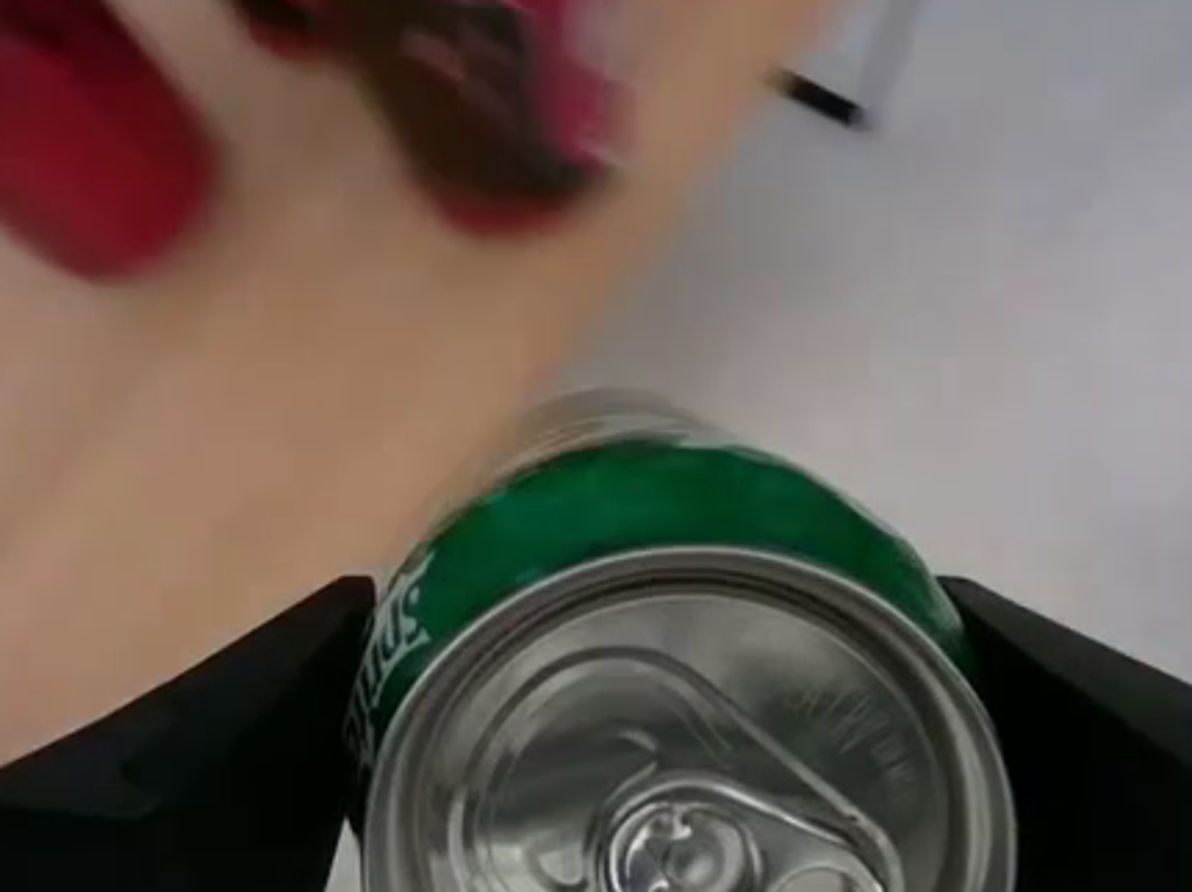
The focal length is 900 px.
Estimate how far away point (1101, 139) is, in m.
0.385
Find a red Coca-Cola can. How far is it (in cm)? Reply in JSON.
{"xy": [480, 42], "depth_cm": 16.7}
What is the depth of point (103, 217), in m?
0.223
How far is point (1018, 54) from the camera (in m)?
0.400
